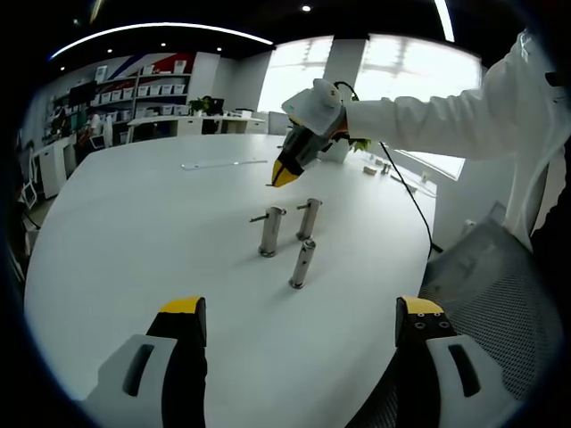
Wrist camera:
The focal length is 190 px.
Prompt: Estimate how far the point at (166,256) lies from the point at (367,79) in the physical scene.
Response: 117.4 inches

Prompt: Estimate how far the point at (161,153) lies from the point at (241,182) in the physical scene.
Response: 15.9 inches

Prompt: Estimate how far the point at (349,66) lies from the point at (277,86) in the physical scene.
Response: 68.6 inches

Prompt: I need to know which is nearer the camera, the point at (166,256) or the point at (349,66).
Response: the point at (166,256)

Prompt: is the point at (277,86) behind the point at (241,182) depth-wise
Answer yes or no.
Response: yes

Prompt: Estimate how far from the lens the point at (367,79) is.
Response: 80.5 inches

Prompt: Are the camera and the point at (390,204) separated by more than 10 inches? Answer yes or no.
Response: yes

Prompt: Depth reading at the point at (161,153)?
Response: 20.8 inches

